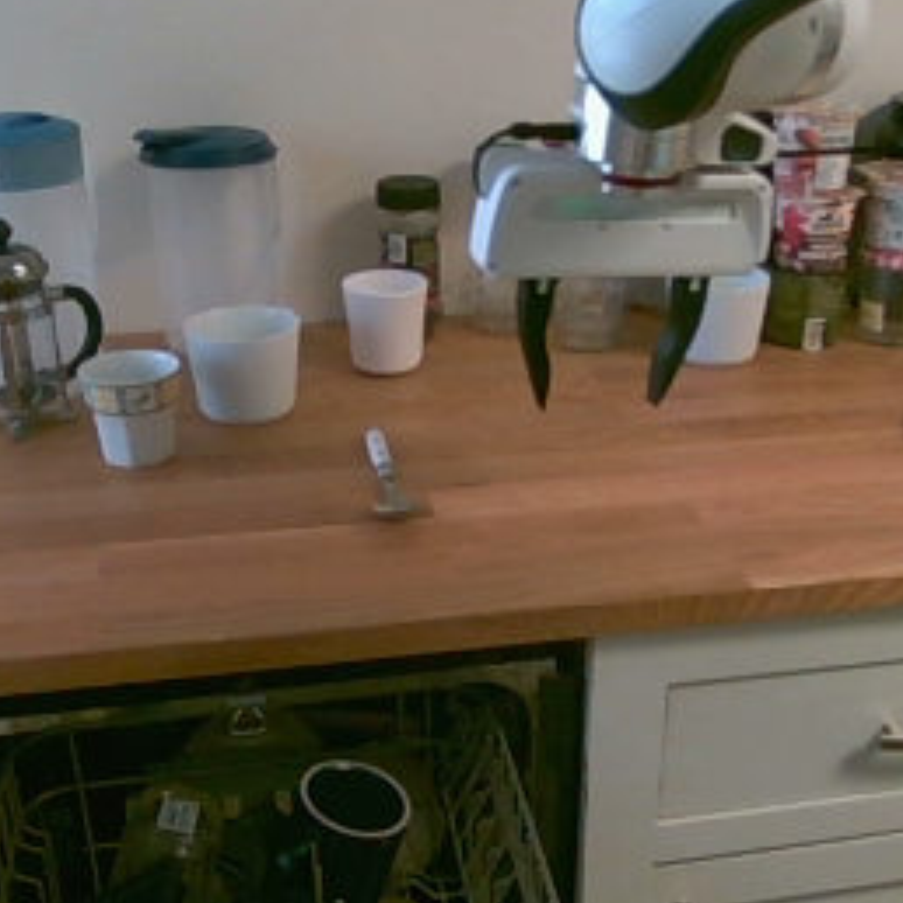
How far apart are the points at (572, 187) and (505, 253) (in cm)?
5.8
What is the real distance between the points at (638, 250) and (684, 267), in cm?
3.7
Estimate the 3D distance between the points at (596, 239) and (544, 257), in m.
0.036
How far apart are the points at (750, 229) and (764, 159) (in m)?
0.052
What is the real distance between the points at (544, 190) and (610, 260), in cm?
6.8
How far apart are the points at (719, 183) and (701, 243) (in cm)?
4.3
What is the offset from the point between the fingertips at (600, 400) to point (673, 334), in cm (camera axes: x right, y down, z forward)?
4.8, -4.4, -2.2
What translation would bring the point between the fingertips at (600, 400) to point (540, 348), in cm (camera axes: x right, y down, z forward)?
-4.4, -3.2, -4.4
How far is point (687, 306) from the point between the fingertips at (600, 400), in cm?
8.9
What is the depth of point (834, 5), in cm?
75.1
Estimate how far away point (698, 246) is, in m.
0.919
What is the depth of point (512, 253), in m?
0.886
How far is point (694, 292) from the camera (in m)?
0.943
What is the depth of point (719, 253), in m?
0.925
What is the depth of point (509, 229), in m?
0.878
